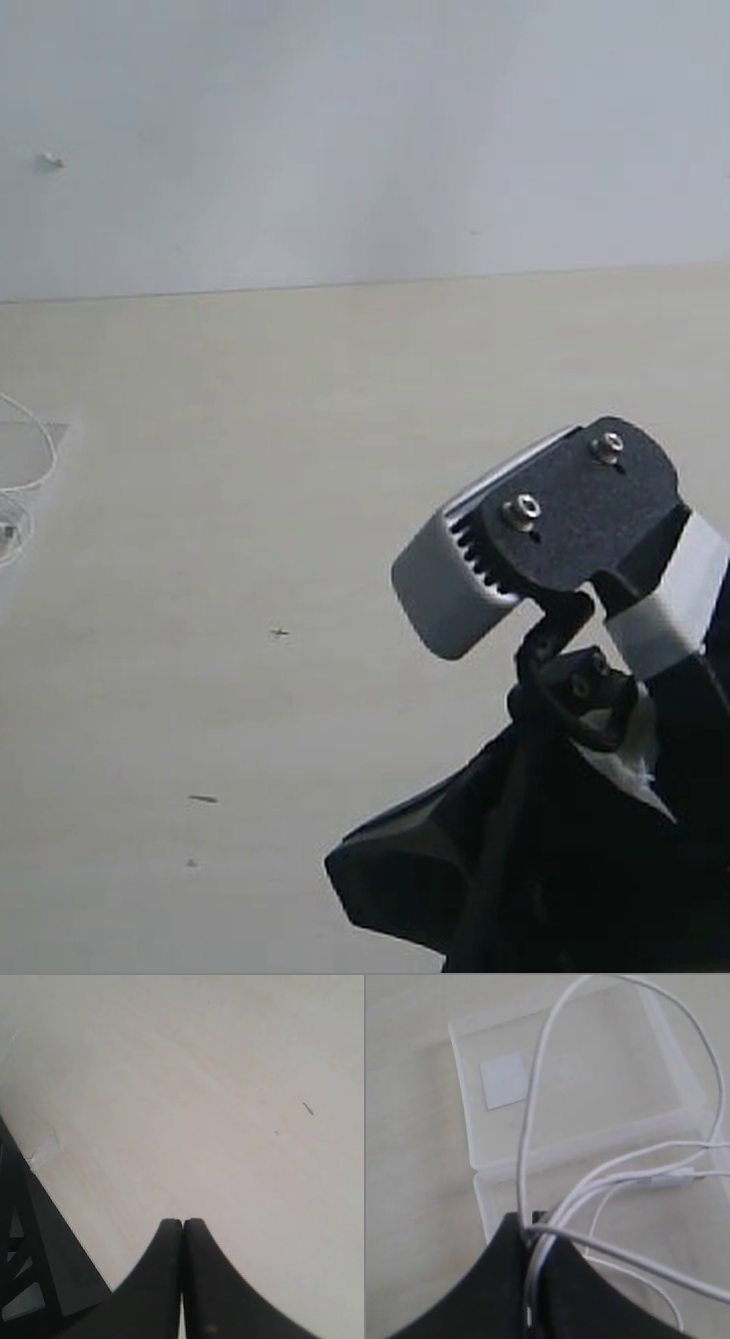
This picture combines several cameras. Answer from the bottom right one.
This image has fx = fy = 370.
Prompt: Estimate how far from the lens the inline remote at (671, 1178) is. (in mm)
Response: 173 millimetres.

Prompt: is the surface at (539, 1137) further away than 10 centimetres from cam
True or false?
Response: True.

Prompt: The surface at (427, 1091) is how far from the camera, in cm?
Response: 21.0 centimetres.

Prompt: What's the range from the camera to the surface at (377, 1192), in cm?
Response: 19.5 centimetres.

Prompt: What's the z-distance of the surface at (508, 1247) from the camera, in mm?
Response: 93 millimetres.

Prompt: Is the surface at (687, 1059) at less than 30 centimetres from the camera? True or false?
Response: True.

